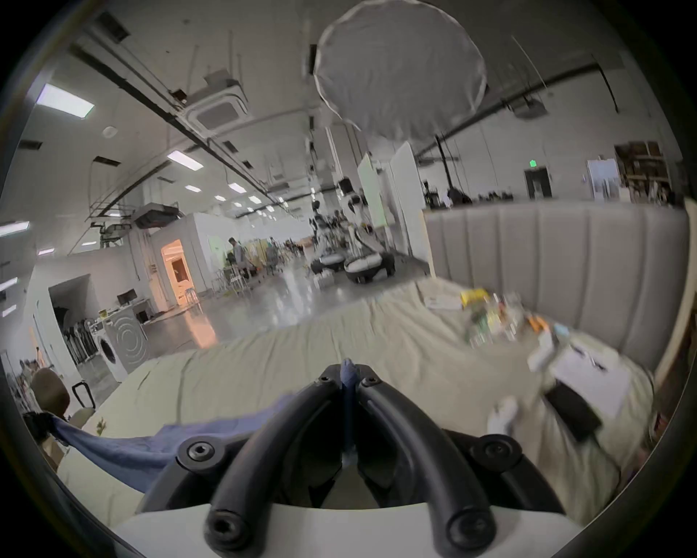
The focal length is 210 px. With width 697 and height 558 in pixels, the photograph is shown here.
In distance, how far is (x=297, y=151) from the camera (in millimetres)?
6954

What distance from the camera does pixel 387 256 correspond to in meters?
2.850

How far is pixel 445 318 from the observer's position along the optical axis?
0.643 metres

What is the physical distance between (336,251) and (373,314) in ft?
11.334

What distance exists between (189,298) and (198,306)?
44.79 inches

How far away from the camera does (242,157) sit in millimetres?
6204

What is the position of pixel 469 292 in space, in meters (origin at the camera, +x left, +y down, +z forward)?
(-0.455, 0.052, 0.691)

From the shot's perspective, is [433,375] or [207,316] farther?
[207,316]

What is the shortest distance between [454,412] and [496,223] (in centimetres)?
57.2

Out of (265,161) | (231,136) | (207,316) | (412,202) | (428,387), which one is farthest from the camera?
(265,161)

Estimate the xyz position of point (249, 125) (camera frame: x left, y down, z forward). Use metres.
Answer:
(3.114, -4.854, 4.820)

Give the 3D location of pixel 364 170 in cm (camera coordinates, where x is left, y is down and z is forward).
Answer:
(-32.5, -228.1, 392.9)

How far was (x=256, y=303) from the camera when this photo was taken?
363.5 centimetres

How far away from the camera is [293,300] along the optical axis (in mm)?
3230

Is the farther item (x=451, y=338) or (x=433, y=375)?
(x=451, y=338)

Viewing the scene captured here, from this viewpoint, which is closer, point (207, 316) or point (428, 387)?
point (428, 387)

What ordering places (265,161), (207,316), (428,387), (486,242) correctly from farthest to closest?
(265,161), (207,316), (486,242), (428,387)

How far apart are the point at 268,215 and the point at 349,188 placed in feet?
16.742

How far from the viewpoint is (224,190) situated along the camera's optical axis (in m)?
6.342

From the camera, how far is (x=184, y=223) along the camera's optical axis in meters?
5.472

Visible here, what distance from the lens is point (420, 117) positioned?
31.84 inches

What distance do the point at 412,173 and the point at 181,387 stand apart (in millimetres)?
2975

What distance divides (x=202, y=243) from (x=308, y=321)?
695.3 centimetres
